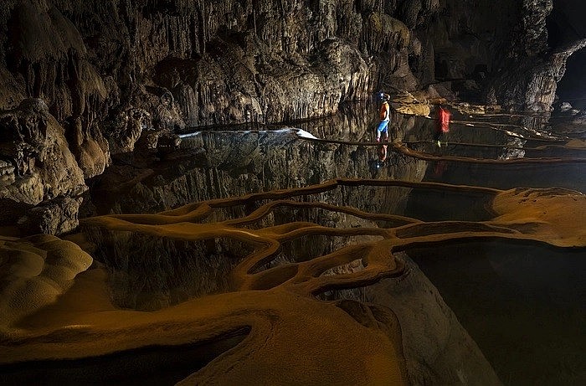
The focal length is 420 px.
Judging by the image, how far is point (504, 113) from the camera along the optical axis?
19000 millimetres

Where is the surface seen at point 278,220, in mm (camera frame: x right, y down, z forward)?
(-240, 453, 6855)

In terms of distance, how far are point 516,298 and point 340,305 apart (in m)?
1.93

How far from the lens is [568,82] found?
898 inches

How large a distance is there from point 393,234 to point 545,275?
193 centimetres

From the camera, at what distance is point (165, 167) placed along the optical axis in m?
10.2

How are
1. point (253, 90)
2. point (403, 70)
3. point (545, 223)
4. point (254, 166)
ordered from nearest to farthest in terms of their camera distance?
point (545, 223) → point (254, 166) → point (253, 90) → point (403, 70)

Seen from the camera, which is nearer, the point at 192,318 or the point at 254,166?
the point at 192,318

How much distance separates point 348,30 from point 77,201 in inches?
660

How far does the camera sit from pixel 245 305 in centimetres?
396

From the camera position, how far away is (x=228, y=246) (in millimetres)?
5773

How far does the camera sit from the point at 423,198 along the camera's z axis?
7.84 metres

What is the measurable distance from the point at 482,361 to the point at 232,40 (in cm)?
1541

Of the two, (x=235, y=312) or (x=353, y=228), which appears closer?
(x=235, y=312)

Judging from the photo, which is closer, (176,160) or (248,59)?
(176,160)

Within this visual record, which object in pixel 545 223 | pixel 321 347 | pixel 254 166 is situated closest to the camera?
pixel 321 347

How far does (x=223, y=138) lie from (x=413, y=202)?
7.48 metres

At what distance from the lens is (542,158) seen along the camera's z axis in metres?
10.4

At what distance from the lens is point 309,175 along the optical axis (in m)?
9.38

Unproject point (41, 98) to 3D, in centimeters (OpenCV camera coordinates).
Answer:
(-503, -189, 836)

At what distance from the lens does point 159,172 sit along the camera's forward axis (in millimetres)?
9734

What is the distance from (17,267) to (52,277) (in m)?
0.35

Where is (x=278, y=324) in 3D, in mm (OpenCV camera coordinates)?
(-127, 1143, 3641)
